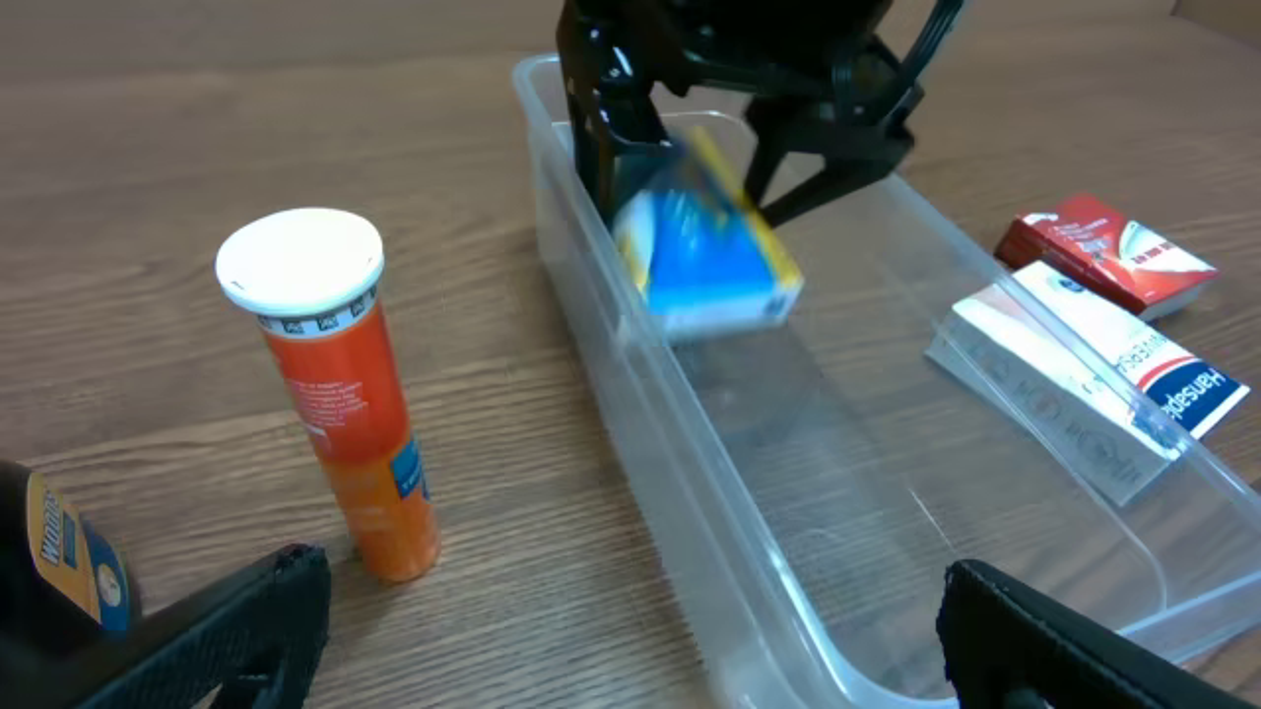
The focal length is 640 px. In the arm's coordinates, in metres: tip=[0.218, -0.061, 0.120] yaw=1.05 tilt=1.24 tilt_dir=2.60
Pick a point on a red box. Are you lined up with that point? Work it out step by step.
Red box: at (1096, 245)
Where the gripper would land if lowered straight down: below the image
Gap right in the image ≈ 0.275 m
Gap up in the image ≈ 0.262 m
Image right, in the arm's axes = (cos(yaw), sin(yaw)) = (cos(1.05), sin(1.05)) = (0.498, 0.867)
Image up, in the arm's axes = (-sin(yaw), cos(yaw)) = (-0.867, 0.498)
Move = gap right × image right + gap up × image up = 0.275 × (0.498, 0.867) + 0.262 × (-0.867, 0.498) = (-0.090, 0.369) m
New position = tip + move = (0.218, -0.061) + (-0.090, 0.369) = (0.128, 0.308) m
Length of the move = √((-0.090)² + 0.369²) = 0.380 m
Lined up (within 0.02 m)? 0.380 ≥ 0.02, so no
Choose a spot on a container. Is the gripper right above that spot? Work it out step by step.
Container: at (830, 473)
Where the gripper would land if lowered straight down: below the image
Gap right in the image ≈ 0.096 m
Gap up in the image ≈ 0.115 m
Image right, in the arm's axes = (cos(yaw), sin(yaw)) = (cos(1.05), sin(1.05)) = (0.498, 0.867)
Image up, in the arm's axes = (-sin(yaw), cos(yaw)) = (-0.867, 0.498)
Move = gap right × image right + gap up × image up = 0.096 × (0.498, 0.867) + 0.115 × (-0.867, 0.498) = (-0.052, 0.141) m
New position = tip + move = (0.218, -0.061) + (-0.052, 0.141) = (0.166, 0.080) m
Length of the move = √((-0.052)² + 0.141²) = 0.150 m
Lined up (within 0.02 m)? 0.150 ≥ 0.02, so no
